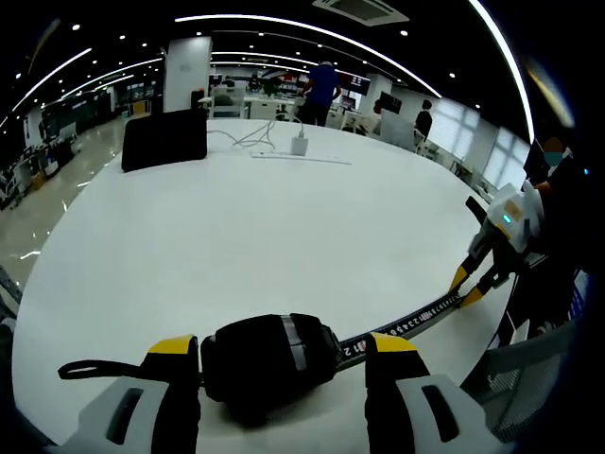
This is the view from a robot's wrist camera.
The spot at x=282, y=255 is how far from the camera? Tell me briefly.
I'd say 24.0cm.

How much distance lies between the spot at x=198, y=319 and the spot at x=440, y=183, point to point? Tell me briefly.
About 104.8cm apart.

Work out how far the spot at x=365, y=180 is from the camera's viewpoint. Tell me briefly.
49.1cm.

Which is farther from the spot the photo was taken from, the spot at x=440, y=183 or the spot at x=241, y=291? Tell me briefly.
That would be the spot at x=440, y=183.

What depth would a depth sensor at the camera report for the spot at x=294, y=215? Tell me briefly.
It's about 30.9cm away.

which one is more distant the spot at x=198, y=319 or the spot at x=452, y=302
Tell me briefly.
Farther: the spot at x=452, y=302

